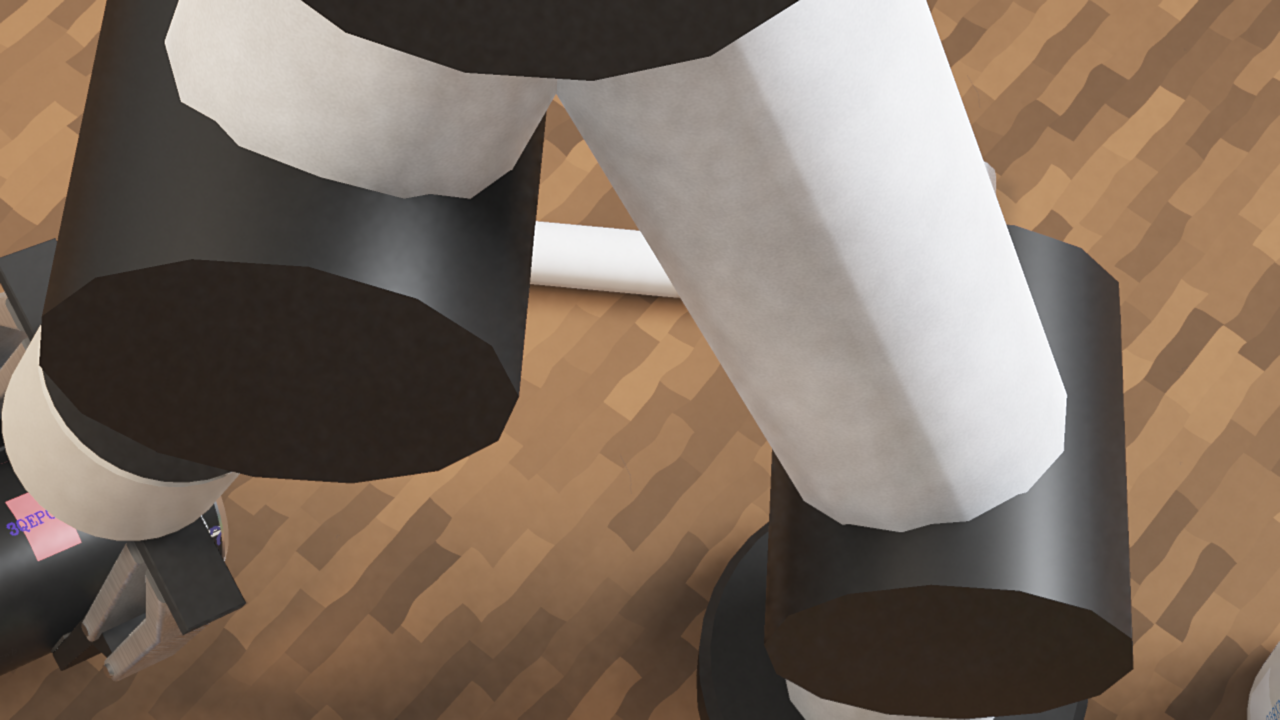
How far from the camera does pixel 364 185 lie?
498mm

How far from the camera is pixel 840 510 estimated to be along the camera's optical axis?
659 millimetres

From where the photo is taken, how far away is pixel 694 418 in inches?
36.88

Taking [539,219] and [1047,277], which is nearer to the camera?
[1047,277]

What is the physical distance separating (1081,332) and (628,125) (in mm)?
243

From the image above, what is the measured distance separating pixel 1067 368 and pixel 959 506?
65mm

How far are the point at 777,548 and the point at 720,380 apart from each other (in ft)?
0.829

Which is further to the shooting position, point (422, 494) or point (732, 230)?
point (422, 494)

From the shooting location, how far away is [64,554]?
794 mm

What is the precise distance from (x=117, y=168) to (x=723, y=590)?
0.404 m

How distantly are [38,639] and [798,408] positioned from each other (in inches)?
12.57

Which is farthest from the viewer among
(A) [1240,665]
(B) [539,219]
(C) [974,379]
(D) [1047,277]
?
(B) [539,219]

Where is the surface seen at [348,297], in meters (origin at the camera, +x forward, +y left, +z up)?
(0.496, 0.060, 0.013)

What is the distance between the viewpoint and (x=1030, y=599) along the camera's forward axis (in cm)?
65.1

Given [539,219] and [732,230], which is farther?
[539,219]

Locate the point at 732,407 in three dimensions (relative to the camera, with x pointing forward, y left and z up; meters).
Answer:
(0.939, -0.036, -0.019)

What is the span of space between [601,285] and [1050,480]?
316mm

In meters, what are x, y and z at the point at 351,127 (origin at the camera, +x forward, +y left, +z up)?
(0.481, 0.058, 0.047)

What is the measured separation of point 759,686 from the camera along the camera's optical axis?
2.783 feet

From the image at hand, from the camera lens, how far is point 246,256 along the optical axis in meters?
0.486

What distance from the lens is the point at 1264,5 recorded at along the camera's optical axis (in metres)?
1.033

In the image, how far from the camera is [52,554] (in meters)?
0.792

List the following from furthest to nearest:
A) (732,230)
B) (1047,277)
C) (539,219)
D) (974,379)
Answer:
(539,219) → (1047,277) → (974,379) → (732,230)
